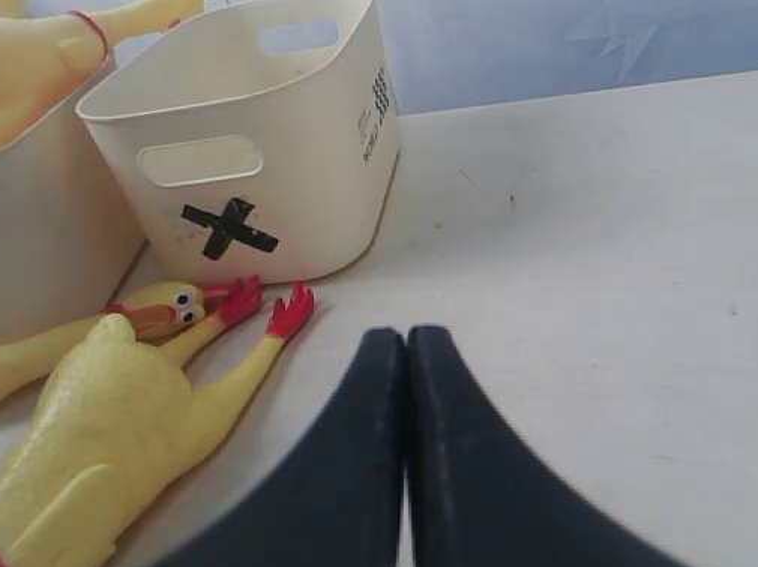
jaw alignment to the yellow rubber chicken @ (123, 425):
12.5 cm left and 14.9 cm down.
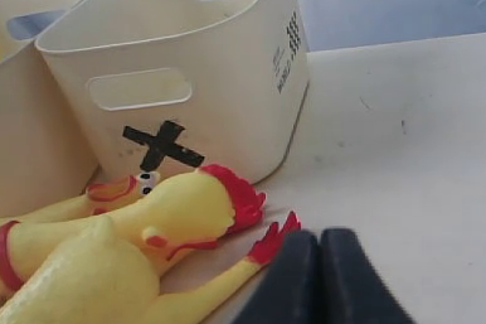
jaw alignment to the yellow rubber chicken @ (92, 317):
12.1 cm left and 15.4 cm down.
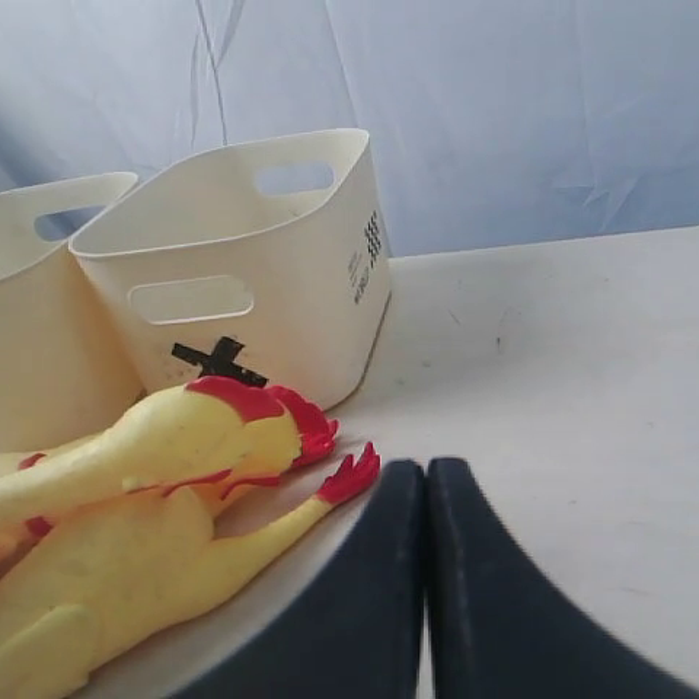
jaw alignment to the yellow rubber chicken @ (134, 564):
13.3 cm left and 15.2 cm down.
